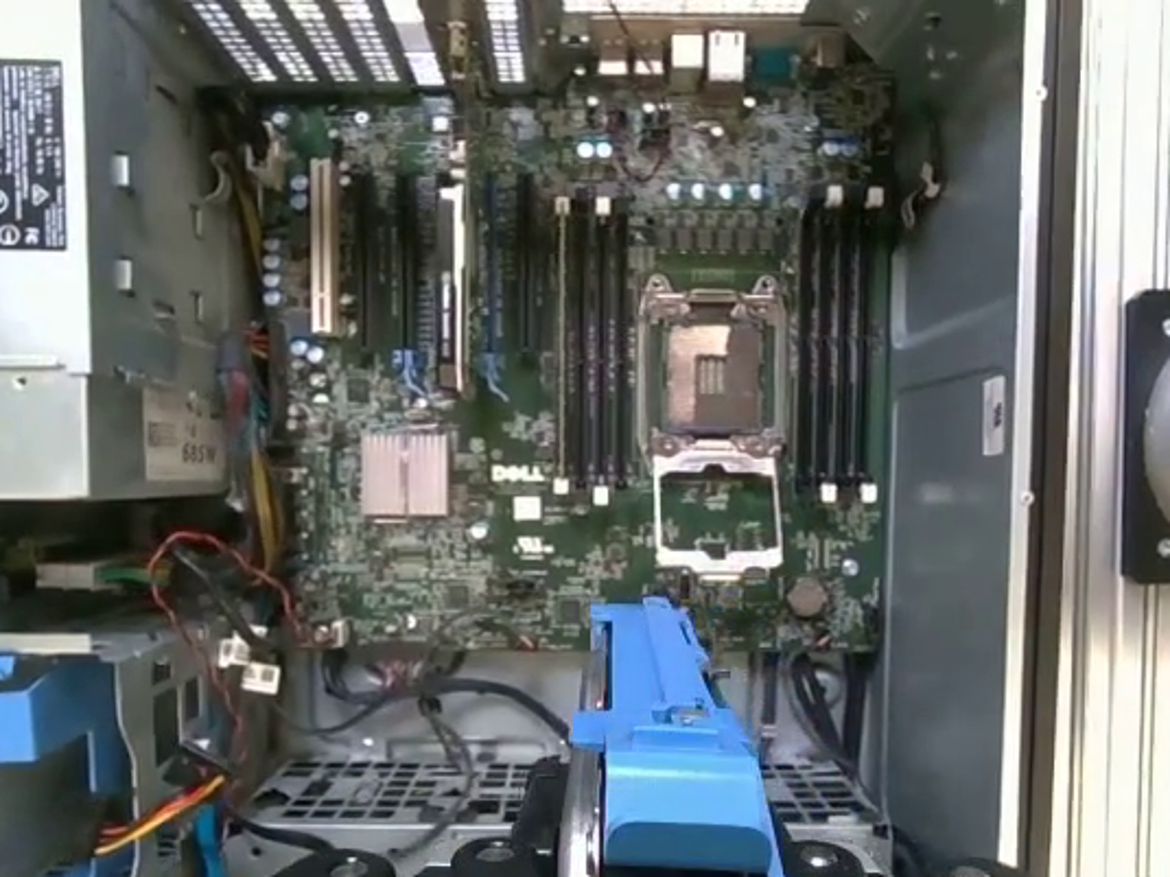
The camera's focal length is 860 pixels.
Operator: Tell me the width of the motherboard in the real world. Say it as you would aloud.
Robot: thirty-one centimetres
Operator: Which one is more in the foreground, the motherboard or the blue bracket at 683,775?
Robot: the blue bracket
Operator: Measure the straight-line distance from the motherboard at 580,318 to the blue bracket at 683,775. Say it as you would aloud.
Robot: thirty-six centimetres
